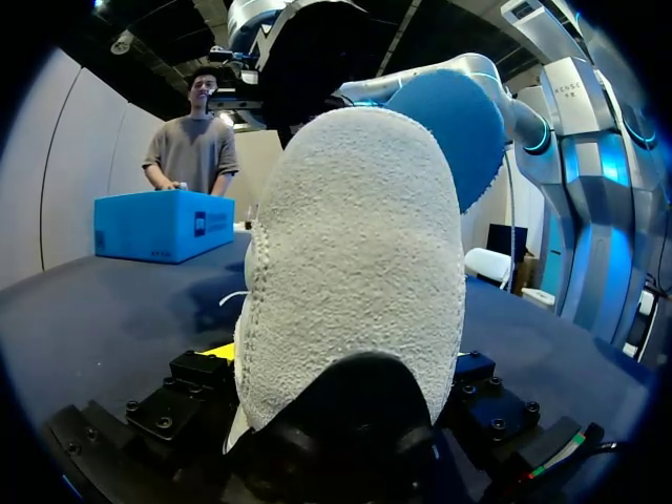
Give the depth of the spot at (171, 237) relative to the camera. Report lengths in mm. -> Roughly 334mm
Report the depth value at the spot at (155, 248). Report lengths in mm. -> Roughly 331mm
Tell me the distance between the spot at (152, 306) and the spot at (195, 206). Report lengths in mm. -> Roughly 292mm
